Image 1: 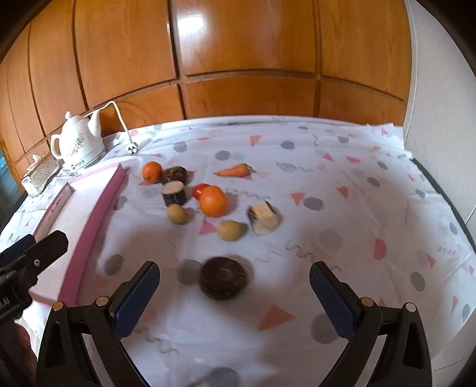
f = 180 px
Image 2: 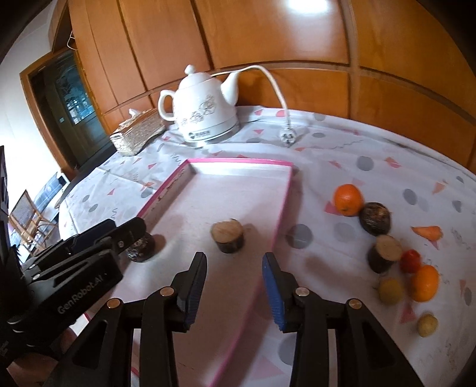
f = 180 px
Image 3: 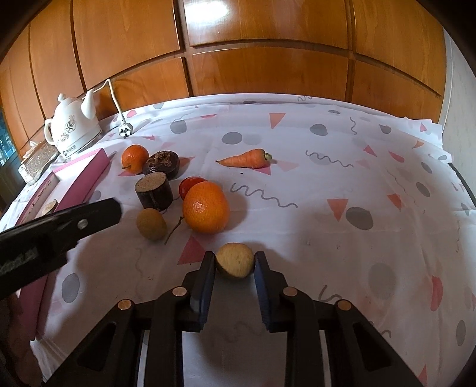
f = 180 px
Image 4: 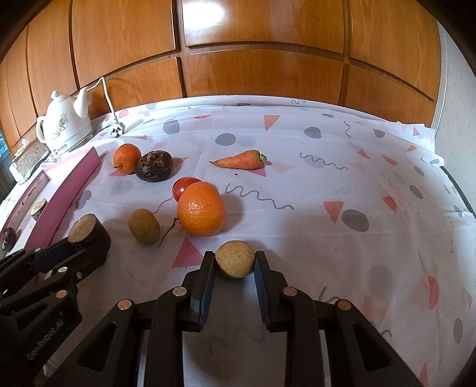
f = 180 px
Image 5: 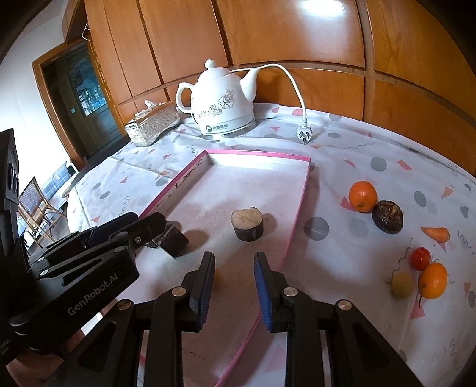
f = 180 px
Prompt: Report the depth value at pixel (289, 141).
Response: About 11.7 inches.

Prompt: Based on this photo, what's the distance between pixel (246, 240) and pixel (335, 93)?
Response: About 15.7 inches.

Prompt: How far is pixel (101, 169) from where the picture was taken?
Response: About 20.2 inches.

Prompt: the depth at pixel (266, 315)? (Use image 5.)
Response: About 2.8 inches.

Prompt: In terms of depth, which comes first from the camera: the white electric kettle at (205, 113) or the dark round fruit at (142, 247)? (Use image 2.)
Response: The dark round fruit.

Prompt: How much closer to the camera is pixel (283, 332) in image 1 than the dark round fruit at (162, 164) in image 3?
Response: 2.6 inches.

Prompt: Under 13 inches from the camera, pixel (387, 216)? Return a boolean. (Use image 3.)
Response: True

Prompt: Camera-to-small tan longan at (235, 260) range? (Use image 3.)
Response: About 4.2 inches.

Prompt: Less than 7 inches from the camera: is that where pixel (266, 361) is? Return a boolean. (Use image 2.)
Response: True

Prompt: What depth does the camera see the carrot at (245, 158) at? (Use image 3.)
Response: About 7.8 inches.

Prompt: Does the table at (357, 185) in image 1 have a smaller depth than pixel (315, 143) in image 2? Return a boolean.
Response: True

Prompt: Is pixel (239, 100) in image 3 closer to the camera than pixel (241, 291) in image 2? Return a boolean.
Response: False

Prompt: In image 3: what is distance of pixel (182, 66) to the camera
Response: About 12.9 inches.

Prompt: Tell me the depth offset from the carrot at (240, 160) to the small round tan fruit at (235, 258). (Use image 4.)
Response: About -3.6 inches.

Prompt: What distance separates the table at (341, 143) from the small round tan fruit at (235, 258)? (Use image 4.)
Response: About 10.1 inches.

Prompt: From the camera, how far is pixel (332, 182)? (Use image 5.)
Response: About 9.1 inches.

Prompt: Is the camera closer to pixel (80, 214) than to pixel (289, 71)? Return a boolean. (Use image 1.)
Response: True

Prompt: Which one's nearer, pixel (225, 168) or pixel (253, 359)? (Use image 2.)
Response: Pixel (253, 359).

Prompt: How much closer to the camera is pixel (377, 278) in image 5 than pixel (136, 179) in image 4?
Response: 2.5 inches.

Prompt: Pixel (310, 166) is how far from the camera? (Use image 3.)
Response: About 7.9 inches.

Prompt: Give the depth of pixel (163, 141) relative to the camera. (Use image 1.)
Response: About 17.2 inches.

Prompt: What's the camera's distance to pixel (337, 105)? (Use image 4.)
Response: About 13.4 inches.

